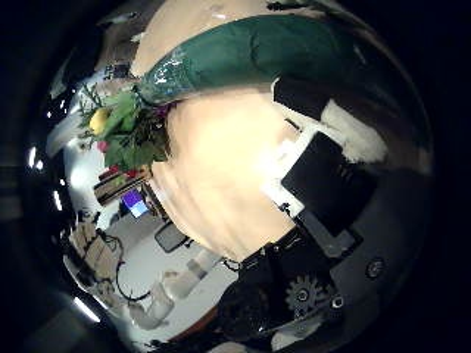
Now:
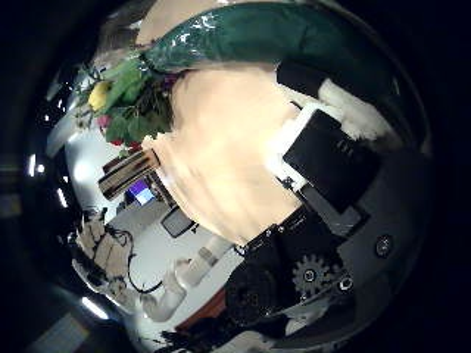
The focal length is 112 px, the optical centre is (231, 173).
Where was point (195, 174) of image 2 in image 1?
[181, 185]
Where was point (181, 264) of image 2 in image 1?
[170, 275]
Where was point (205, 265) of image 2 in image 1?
[193, 277]
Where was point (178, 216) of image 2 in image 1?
[172, 231]
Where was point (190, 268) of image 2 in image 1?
[178, 280]
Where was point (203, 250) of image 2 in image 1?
[192, 262]
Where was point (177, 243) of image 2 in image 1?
[169, 258]
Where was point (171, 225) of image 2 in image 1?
[164, 240]
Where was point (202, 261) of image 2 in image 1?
[190, 273]
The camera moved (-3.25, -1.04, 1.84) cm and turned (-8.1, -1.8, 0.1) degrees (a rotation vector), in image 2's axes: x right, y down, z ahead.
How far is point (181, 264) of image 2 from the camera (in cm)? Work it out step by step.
Same point in image 1: (170, 275)
Lens distortion: too large to triangulate
Estimated depth ≈ 39.5 cm
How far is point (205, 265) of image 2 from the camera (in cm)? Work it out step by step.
Same point in image 1: (193, 277)
Lens distortion: too large to triangulate
Estimated depth ≈ 36.4 cm
